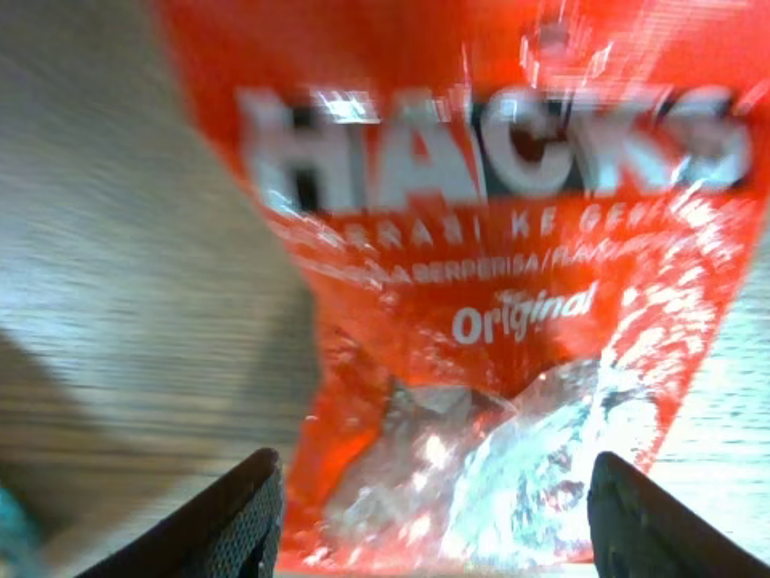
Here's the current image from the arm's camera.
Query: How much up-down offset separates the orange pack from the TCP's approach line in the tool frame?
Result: 5.3 centimeters up.
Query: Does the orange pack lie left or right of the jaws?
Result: Right.
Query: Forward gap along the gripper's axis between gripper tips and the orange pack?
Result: 2.7 centimeters.
